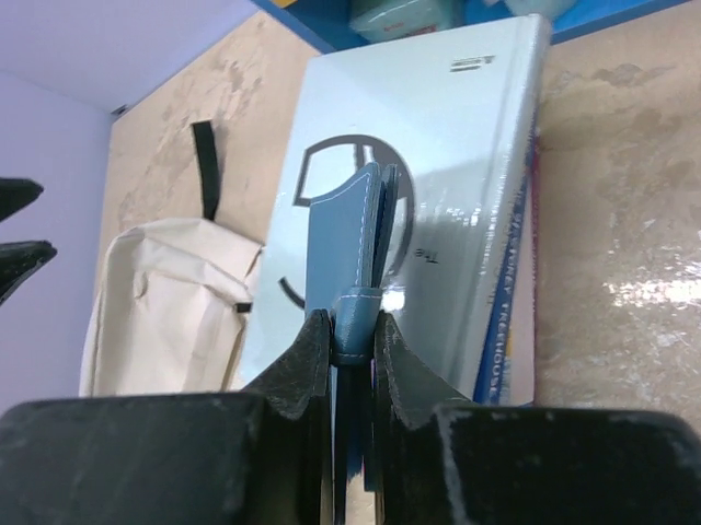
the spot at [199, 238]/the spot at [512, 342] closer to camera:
The spot at [512, 342]
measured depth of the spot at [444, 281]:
199 millimeters
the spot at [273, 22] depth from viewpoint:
518 millimeters
